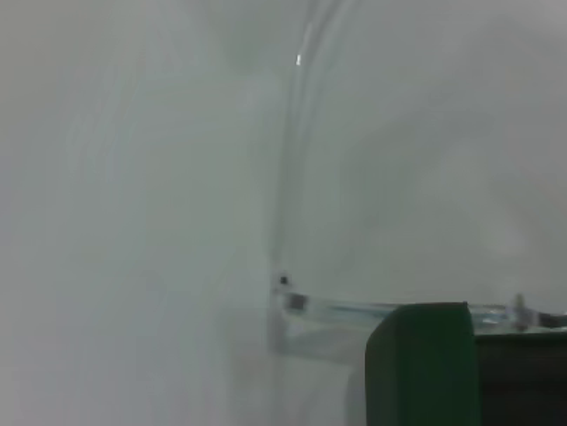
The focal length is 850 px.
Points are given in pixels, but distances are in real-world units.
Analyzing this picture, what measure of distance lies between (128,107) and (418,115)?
4.34 inches

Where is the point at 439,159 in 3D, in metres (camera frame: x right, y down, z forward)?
(0.051, -0.017, 0.286)

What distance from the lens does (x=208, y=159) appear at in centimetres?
31.0

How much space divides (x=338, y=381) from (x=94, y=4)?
0.178m

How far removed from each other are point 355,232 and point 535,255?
0.056 metres

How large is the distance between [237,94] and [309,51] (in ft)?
0.099

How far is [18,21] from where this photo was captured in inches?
13.77

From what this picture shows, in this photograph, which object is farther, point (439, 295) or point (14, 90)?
point (14, 90)

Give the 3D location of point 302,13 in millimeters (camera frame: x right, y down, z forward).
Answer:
(7, -72, 314)

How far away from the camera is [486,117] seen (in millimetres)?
285

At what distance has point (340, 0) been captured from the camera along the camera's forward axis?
31.0 cm

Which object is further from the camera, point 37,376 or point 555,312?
point 37,376

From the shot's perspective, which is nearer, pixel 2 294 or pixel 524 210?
pixel 524 210

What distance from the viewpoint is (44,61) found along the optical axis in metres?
0.342

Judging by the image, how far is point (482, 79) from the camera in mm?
288

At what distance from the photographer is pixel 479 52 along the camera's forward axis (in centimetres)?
29.1

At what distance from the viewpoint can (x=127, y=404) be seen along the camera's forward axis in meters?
0.296

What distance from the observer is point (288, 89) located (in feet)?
1.010

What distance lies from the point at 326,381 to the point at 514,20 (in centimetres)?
13.4

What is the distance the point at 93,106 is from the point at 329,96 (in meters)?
0.094

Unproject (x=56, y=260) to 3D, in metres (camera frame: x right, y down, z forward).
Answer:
(-0.086, 0.018, 0.318)
